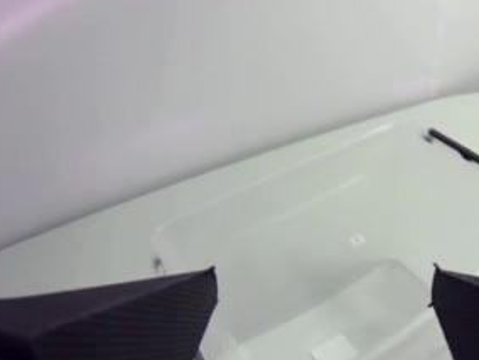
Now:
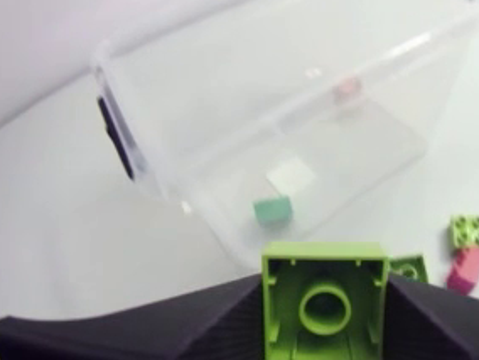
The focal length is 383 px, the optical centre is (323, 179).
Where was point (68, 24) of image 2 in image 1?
[107, 148]
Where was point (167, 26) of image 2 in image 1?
[223, 213]
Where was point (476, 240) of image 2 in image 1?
out of view
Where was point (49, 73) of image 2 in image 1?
[85, 193]
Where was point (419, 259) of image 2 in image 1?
out of view
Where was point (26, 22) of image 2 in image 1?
[64, 139]
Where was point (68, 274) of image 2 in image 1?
out of view
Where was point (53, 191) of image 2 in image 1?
hidden
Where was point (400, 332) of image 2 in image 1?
on the gripper
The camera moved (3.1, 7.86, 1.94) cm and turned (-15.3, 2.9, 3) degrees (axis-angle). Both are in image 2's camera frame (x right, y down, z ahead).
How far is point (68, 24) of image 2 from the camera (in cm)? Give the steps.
Match in image 1: (107, 148)
Lens distortion: too large to triangulate
Estimated depth ≈ 48.5 cm
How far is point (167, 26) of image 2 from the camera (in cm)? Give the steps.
Match in image 1: (223, 213)
Lens distortion: too large to triangulate
Estimated depth ≈ 28.5 cm
